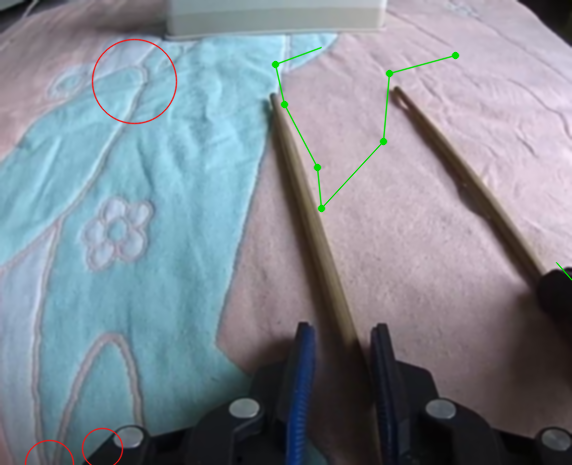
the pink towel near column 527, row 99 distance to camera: 9.3 in
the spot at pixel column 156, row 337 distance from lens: 5.2 in
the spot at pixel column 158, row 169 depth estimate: 7.4 in
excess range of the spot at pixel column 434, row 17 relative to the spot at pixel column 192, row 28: 2.0 in
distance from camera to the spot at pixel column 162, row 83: 9.5 in
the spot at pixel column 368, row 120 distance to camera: 8.2 in
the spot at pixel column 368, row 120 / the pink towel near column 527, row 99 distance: 5.6 in
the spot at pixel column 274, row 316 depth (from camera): 5.4 in
